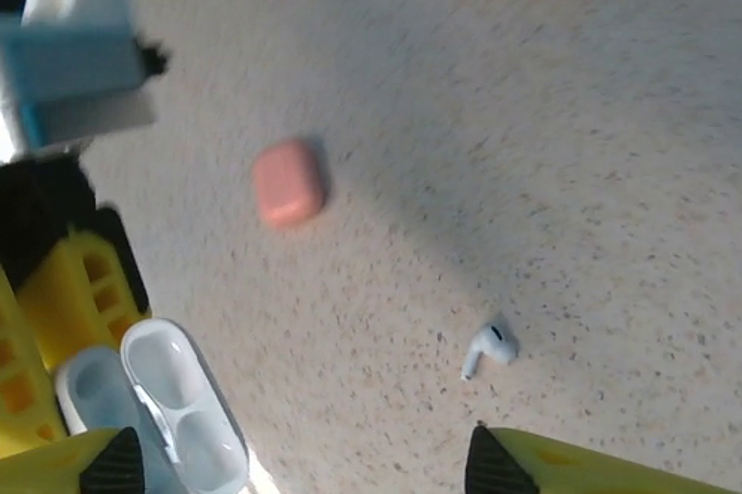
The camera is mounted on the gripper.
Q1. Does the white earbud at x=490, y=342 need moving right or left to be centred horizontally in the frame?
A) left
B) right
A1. A) left

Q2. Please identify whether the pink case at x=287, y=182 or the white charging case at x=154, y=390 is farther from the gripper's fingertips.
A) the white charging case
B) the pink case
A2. B) the pink case

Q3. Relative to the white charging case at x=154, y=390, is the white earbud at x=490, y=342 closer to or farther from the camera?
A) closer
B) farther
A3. B) farther

